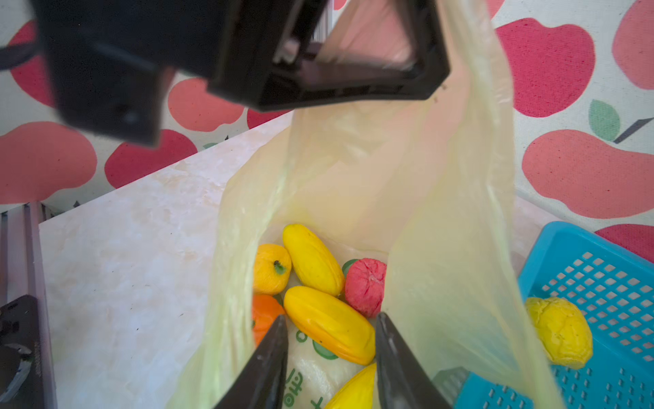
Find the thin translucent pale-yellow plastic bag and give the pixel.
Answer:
[407, 177]

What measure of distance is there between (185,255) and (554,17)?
2.224ft

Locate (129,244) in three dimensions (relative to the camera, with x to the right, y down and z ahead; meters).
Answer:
(-0.334, 0.078, 0.378)

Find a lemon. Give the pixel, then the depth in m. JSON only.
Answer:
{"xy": [559, 332], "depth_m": 0.247}

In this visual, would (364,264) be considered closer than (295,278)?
Yes

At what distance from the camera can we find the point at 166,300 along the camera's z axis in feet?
1.061

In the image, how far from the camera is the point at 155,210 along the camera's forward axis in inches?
16.74

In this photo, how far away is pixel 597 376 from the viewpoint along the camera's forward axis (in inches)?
10.69

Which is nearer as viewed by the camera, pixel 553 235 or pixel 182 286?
pixel 553 235

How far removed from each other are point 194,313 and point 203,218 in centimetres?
15.8

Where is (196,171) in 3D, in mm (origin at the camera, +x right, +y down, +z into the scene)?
(-294, -47, 497)

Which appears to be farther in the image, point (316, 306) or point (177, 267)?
point (177, 267)

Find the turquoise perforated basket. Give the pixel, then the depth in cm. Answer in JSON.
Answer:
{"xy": [552, 237], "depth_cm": 27.6}

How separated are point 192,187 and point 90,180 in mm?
220

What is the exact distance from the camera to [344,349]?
260mm

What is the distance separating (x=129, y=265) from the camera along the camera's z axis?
35.5 centimetres

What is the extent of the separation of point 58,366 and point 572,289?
2.120 ft

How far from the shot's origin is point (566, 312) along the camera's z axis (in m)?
0.255

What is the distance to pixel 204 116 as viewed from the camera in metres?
0.568

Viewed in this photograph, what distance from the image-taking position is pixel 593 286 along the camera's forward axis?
0.936 feet

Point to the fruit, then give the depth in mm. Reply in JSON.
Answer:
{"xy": [311, 261], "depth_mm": 313}
